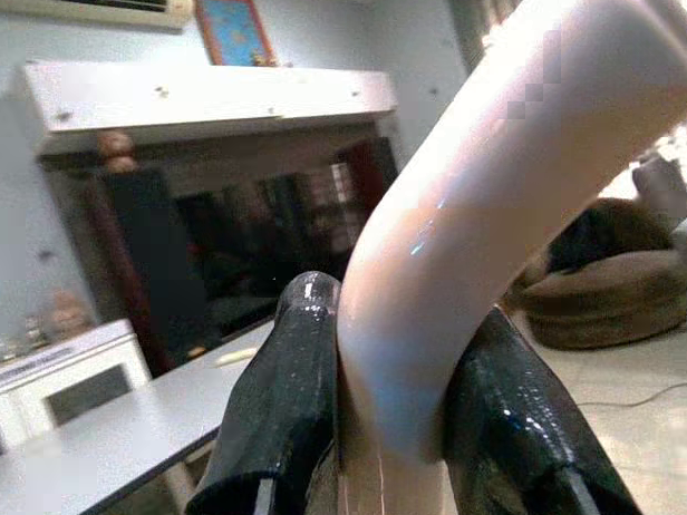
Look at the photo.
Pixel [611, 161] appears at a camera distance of six centimetres.
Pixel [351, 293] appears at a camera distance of seven centimetres.
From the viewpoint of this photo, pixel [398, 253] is six centimetres away.
